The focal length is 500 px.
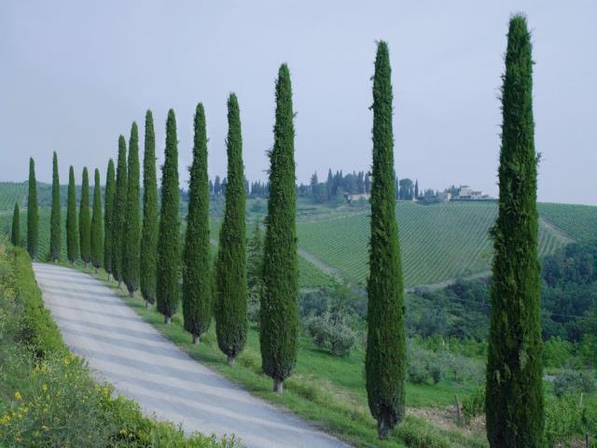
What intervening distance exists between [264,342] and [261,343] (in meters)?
0.22

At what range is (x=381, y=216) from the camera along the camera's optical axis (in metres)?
12.1

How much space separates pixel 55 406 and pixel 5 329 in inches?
240

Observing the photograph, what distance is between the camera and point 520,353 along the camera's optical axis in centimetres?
941

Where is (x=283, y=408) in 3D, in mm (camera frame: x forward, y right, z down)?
(13531, -416, 4979)

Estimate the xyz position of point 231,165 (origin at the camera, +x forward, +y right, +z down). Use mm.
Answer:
(18812, -2506, -2191)

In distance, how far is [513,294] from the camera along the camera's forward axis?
31.7ft

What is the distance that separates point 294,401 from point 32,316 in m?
8.00

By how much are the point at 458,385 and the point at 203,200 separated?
65.2 feet

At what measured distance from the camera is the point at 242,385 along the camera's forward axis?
15617 millimetres

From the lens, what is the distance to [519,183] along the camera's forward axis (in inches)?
384

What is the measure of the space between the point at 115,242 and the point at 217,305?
18914 millimetres

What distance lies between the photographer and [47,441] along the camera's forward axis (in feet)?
26.9

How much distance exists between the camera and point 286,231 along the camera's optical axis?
15242 millimetres

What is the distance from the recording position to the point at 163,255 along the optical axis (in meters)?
24.0

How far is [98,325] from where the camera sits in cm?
2248

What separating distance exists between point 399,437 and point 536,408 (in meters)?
3.75

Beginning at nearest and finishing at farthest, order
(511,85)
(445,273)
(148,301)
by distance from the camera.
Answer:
(511,85) → (148,301) → (445,273)

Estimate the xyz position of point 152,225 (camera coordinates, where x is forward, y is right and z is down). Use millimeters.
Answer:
(28234, -8232, 79)

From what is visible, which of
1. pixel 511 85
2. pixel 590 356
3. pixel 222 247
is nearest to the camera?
pixel 511 85

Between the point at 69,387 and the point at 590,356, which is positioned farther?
the point at 590,356

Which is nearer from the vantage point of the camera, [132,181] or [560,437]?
[560,437]

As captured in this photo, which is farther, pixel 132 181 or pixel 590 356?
pixel 590 356
